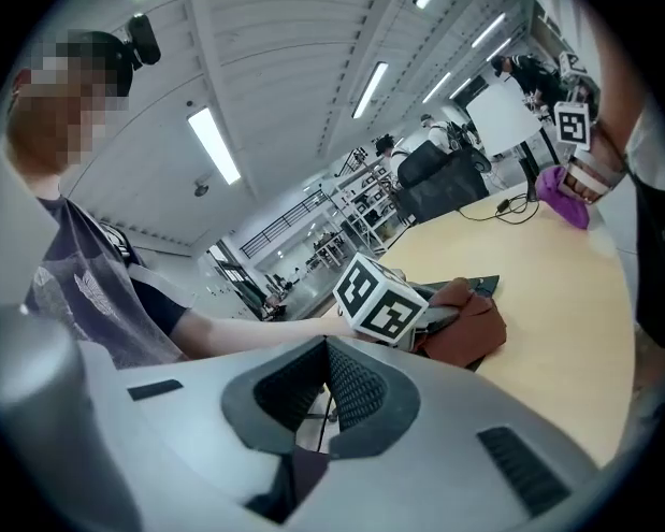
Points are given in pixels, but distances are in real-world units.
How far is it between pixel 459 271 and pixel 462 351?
289 mm

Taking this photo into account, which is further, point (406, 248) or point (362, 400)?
point (406, 248)

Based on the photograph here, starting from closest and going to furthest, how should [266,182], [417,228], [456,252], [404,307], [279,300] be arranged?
[404,307], [456,252], [417,228], [266,182], [279,300]

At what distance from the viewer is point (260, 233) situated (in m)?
3.82

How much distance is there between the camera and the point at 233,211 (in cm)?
308.6

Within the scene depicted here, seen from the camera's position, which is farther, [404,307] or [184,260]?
[184,260]

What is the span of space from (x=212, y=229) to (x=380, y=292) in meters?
4.06

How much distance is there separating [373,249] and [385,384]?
157.79 inches

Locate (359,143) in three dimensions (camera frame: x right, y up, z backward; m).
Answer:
(0.733, 3.248, -3.658)

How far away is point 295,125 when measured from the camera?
2.10m

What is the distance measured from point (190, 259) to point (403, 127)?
6.85 m

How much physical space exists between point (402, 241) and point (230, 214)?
355.6 cm

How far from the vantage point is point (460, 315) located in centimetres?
22.0

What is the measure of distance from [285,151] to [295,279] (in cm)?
286.3

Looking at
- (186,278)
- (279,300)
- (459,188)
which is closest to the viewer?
(459,188)

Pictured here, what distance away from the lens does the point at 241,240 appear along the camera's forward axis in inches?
149.74

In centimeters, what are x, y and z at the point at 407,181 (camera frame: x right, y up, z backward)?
(49.6, 55.4, -93.7)

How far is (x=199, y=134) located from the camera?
0.92 meters

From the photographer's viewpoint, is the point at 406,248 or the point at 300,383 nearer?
the point at 300,383

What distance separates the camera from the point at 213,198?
229.0 centimetres

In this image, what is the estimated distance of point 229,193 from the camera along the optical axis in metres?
2.52

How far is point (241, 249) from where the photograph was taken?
3.81m

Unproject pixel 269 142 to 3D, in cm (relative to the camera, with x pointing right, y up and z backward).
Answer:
(-100.5, 197.6, -210.0)
